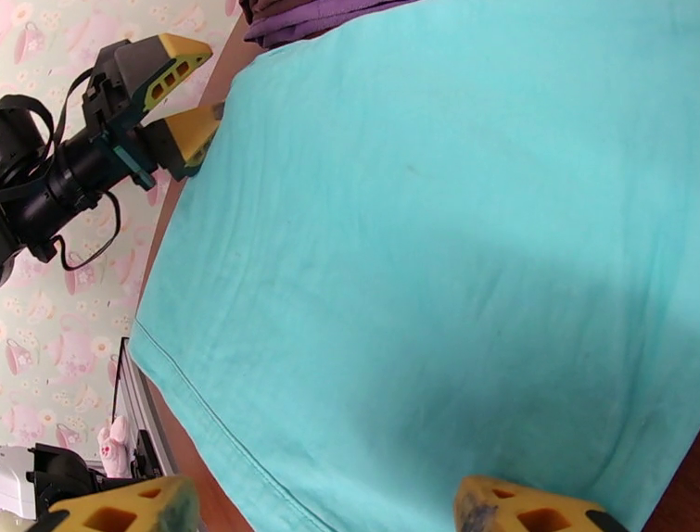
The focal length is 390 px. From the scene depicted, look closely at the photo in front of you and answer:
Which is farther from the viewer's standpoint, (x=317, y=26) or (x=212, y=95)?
(x=212, y=95)

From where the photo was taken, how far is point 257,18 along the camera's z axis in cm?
28.1

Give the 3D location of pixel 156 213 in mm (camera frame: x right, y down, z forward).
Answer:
(-288, -82, 528)

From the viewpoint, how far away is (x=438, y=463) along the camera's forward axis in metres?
0.105

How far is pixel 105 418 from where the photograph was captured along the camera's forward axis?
549 mm

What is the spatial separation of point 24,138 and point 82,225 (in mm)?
308

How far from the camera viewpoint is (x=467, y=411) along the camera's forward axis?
0.102m

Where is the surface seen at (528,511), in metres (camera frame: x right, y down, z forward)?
(0.040, 0.053, 0.066)

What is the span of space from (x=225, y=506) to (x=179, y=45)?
1.022ft

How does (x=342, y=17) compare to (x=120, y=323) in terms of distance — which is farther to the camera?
(x=120, y=323)

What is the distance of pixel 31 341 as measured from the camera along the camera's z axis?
0.445 metres

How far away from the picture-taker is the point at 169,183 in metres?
0.477

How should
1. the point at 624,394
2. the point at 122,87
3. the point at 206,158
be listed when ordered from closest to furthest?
the point at 624,394 < the point at 122,87 < the point at 206,158

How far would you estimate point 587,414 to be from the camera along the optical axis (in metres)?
0.078

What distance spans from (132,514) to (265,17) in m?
0.335

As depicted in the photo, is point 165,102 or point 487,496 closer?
point 487,496

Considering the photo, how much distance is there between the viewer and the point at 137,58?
19.7cm

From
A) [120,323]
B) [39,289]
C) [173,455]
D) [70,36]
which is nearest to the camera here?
[173,455]

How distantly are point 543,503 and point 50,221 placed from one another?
1.074 ft

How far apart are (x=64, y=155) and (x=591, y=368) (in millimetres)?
318

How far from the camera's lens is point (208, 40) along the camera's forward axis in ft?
1.588

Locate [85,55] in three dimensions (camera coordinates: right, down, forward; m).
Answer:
(-0.366, -0.310, 0.382)

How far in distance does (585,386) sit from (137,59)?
0.282m
